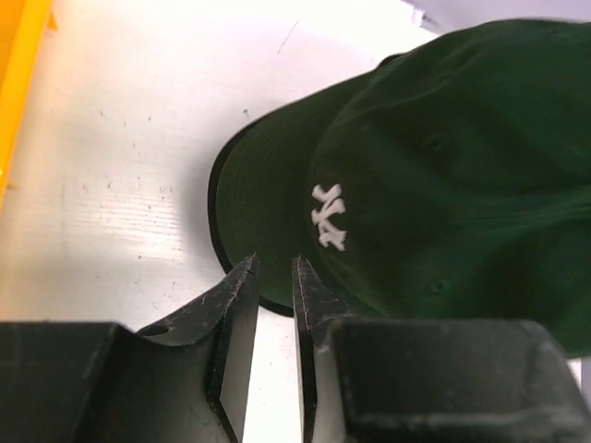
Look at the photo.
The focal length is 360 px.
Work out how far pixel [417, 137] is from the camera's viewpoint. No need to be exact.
6 inches

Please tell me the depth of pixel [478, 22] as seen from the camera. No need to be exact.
19 inches

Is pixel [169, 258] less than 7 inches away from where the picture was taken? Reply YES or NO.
NO

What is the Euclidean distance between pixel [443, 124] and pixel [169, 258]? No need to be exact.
10 inches

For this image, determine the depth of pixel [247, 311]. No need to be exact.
4 inches

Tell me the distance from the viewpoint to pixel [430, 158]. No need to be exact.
6 inches

